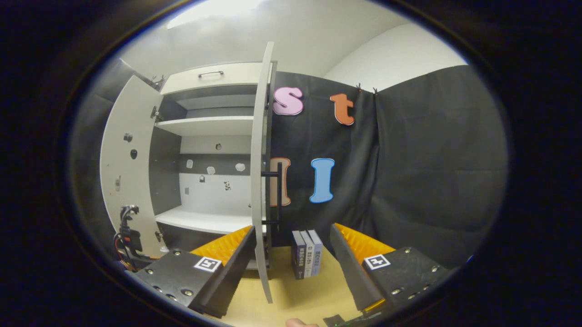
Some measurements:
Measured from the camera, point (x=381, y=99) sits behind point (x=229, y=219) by 0.289 m.
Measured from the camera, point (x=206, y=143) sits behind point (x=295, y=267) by 0.102 m.
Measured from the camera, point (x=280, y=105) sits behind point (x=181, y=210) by 0.263 m.
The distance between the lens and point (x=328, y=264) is 0.680 m.
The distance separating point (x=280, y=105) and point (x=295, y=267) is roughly 1.038 m.
